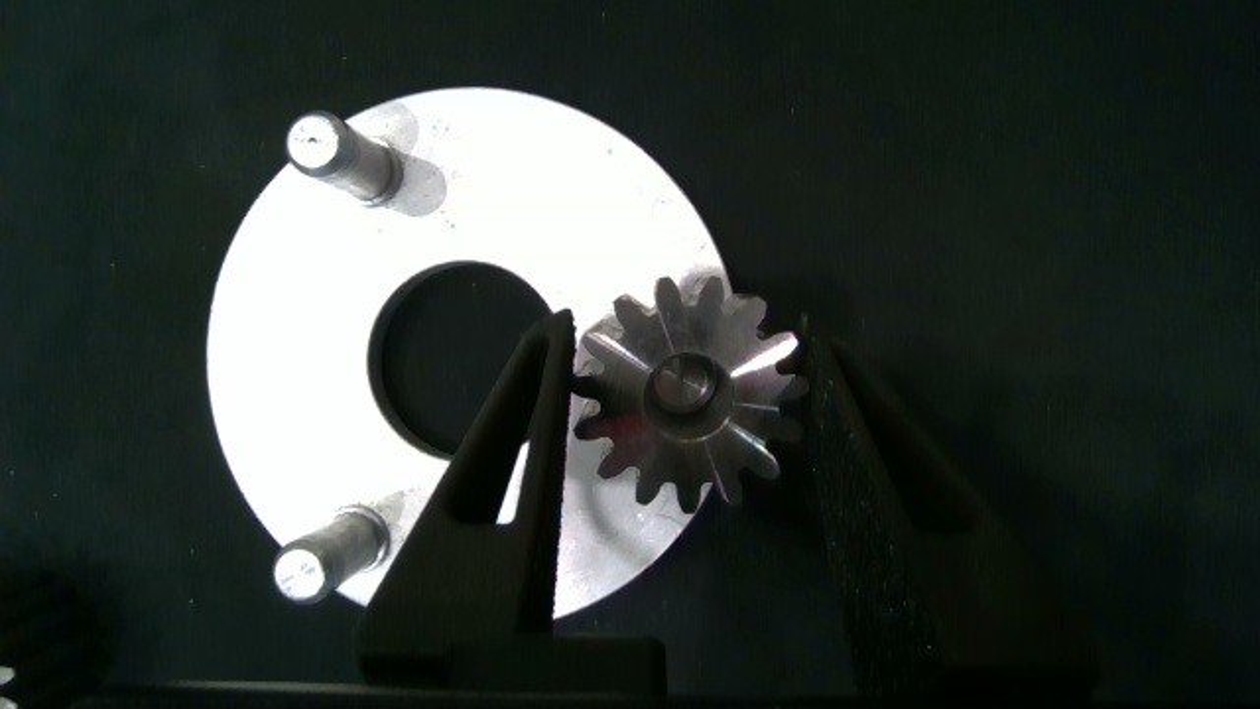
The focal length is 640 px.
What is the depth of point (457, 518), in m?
0.079
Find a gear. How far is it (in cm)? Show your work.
Position in the image: (690, 386)
Opposite edges: (691, 302), (691, 511)
Apparent size = 511 - 302 = 209 px
True size: about 4.1 cm
Depth = focal length * true size / apparent size = 640 * 4.1 / 209 = 12.6 cm
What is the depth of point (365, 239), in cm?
16.1
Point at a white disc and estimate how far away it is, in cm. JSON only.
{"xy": [536, 195], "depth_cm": 15.9}
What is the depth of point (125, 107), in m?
0.170
